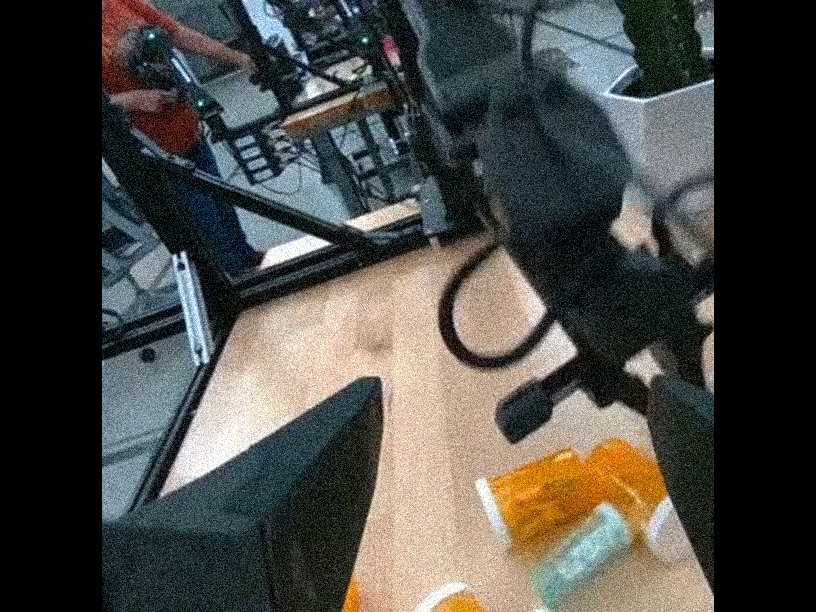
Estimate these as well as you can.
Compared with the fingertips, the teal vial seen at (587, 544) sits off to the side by 0.05 meters to the right.
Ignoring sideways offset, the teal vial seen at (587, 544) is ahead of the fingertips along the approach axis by 0.15 meters.
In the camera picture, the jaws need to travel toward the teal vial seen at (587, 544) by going down.
